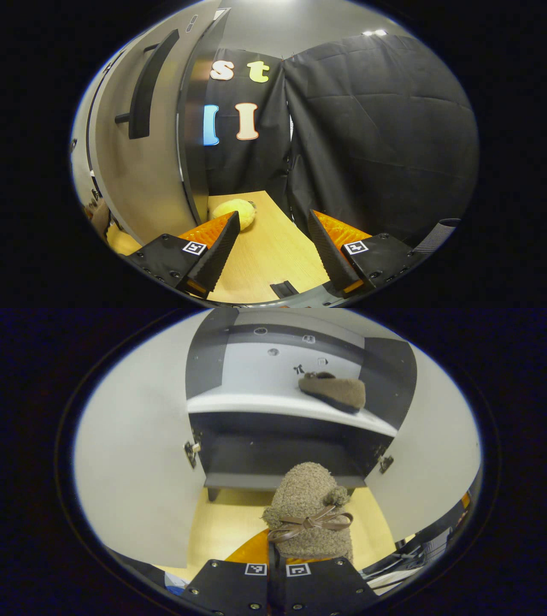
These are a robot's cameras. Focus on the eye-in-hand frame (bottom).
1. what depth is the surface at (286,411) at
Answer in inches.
Roughly 7.9 inches from the viewpoint.
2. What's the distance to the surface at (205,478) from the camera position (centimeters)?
The depth is 27.2 centimeters.
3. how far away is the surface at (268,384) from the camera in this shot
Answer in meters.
Maybe 0.357 meters.
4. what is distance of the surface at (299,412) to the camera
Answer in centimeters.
20.3 centimeters or so.
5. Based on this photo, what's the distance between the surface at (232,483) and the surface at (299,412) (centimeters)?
Best guess: 20.5 centimeters.
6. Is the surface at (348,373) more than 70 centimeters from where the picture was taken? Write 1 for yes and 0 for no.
0
